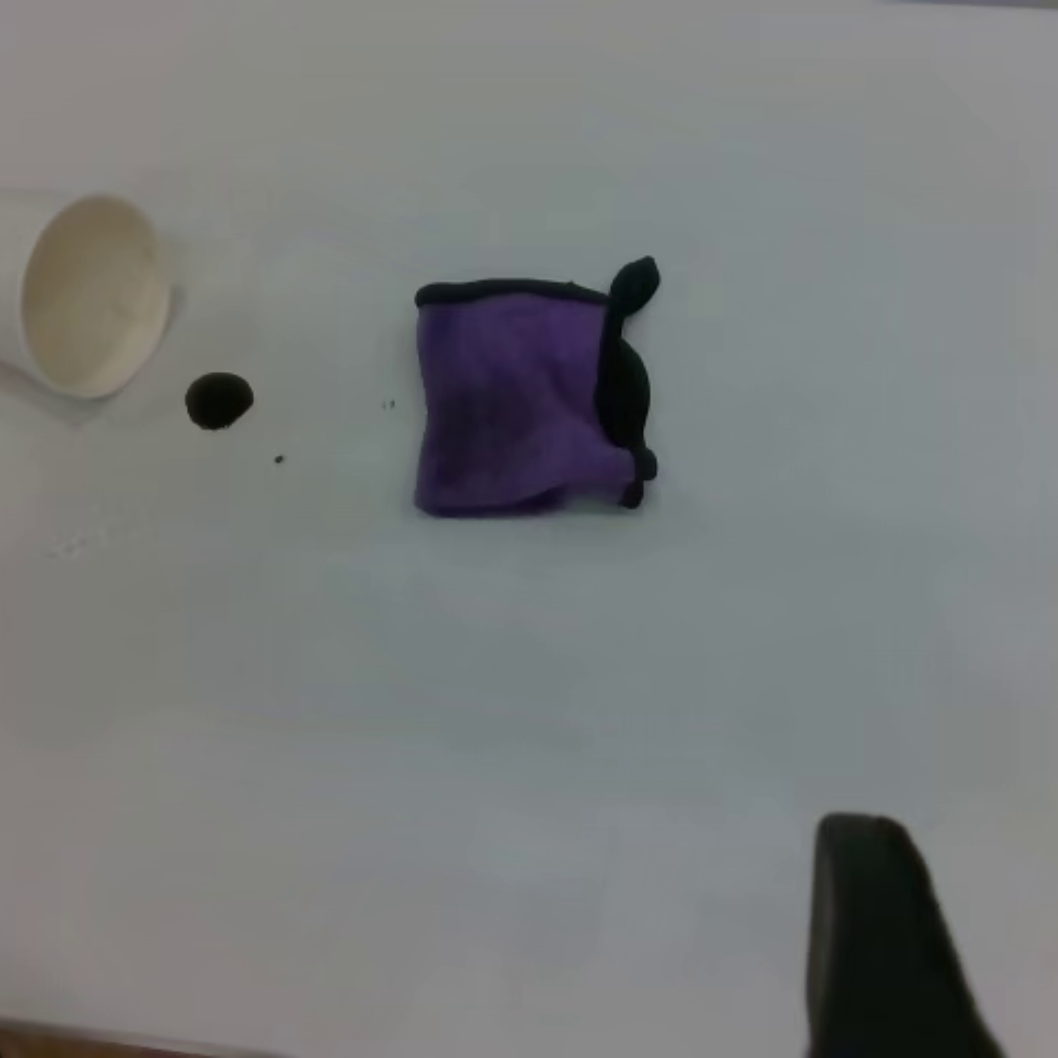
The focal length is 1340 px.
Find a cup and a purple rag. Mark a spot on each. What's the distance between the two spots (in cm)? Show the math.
Cup: pixel (49, 285), depth ≈ 58.4 cm
Purple rag: pixel (534, 380), depth ≈ 57.6 cm
Offset across the image ≈ 21.4 cm
Depth offset = 58.4 - 57.6 = 0.8 cm
Distance = √(offset across the image² + depth offset²) = √(21.4² + 0.8²) = 21.4 cm
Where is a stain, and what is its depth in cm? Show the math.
Position in the image: (217, 397)
Opposite edges: (195, 422), (238, 378)
Apparent size = √((238 - 195)² + (422 - 378)²) = 62 px
True size ≈ 2.8 cm
Depth = focal length × true size / apparent size = 1340 × 2.8 / 62 = 60.5 cm
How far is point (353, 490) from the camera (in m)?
0.57
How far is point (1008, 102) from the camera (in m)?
0.67
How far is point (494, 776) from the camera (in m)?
0.50
